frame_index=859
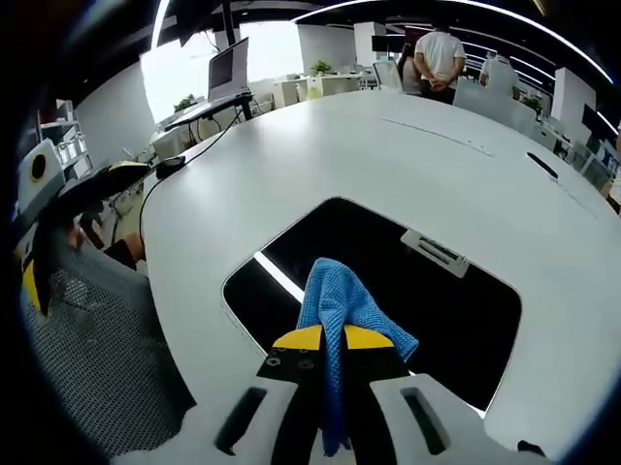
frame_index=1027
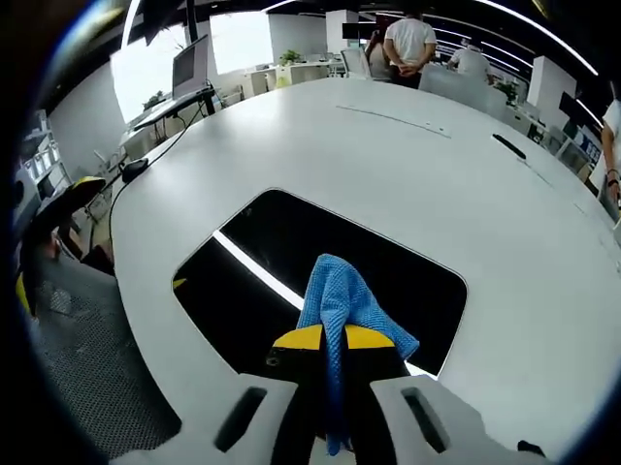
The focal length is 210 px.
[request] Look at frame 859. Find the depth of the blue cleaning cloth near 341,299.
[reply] roughly 11 cm
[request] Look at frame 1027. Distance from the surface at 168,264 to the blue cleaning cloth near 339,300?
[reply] roughly 18 cm
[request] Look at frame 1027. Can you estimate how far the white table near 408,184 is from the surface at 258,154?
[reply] roughly 22 cm
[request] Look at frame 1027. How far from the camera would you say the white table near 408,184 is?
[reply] roughly 22 cm
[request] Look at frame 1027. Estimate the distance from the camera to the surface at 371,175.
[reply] roughly 24 cm
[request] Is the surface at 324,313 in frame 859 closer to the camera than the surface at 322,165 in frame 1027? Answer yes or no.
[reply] yes
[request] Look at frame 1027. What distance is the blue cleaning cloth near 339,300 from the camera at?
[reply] roughly 11 cm
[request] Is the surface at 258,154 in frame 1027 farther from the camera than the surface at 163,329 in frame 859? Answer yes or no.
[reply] yes
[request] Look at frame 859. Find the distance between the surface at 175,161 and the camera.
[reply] roughly 41 cm
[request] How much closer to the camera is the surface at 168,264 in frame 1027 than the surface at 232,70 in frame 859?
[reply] 39 cm
